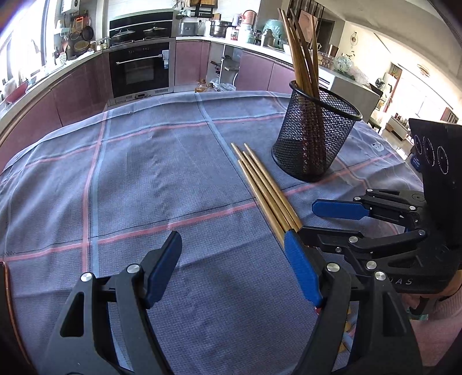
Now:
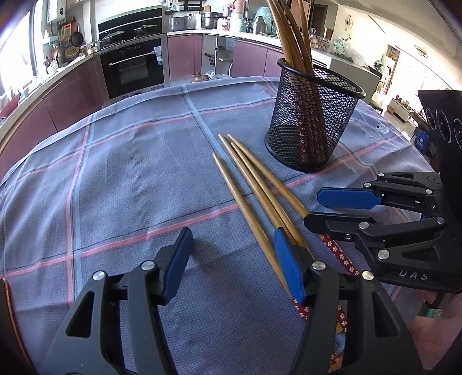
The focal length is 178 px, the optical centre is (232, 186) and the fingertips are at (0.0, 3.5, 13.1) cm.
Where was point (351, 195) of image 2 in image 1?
[342, 206]
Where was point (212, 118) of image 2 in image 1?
[224, 127]
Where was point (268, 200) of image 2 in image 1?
[275, 203]
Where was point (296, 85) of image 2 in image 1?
[304, 107]
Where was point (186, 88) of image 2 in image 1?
[200, 97]
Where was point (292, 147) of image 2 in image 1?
[296, 159]
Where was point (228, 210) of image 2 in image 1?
[240, 209]
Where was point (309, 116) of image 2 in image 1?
[312, 133]
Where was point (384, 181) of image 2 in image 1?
[372, 196]
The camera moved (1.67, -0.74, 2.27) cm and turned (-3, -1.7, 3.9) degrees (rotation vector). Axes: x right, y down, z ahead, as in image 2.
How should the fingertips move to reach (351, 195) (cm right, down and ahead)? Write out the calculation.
Same point in image 1: (342, 206)
Lens distortion: too large to triangulate
Depth by eye ≈ 12.5 cm
Right of the camera ≈ 9.9 cm
Down from the camera ≈ 0.7 cm
Offset = (right, down, depth) - fingertips = (9.9, 0.7, 12.5) - (0.0, 3.5, 13.1) = (9.9, -2.8, -0.6) cm
Is that point where the fingertips would close? no
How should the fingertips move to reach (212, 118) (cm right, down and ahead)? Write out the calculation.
Same point in image 1: (224, 127)
Lens distortion: too large to triangulate
Depth by eye ≈ 22.1 cm
Right of the camera ≈ -2.7 cm
Down from the camera ≈ -9.0 cm
Offset = (right, down, depth) - fingertips = (-2.7, -9.0, 22.1) - (0.0, 3.5, 13.1) = (-2.7, -12.5, 9.0) cm
Is that point where the fingertips would close? no
